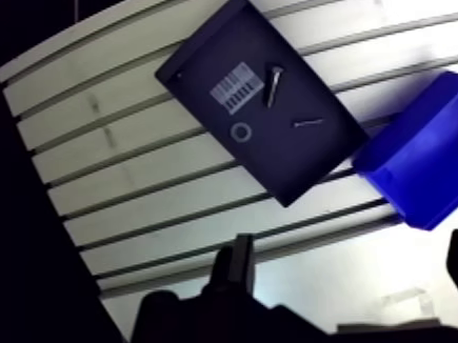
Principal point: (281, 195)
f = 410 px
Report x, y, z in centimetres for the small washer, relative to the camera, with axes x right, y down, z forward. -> (-4.3, -7.1, 44.7)
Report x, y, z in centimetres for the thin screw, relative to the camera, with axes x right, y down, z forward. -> (3.0, -8.1, 44.1)
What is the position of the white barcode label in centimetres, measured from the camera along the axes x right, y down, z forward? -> (-5.0, -11.7, 42.8)
